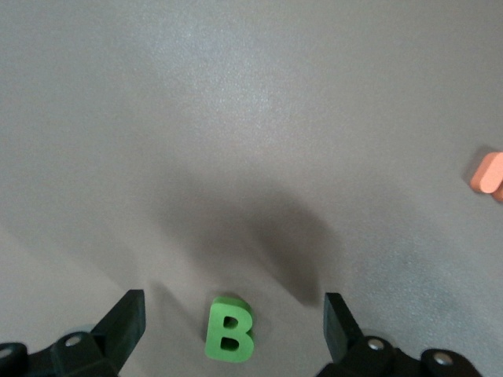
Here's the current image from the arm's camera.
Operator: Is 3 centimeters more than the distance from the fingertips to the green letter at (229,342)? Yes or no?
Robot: Yes.
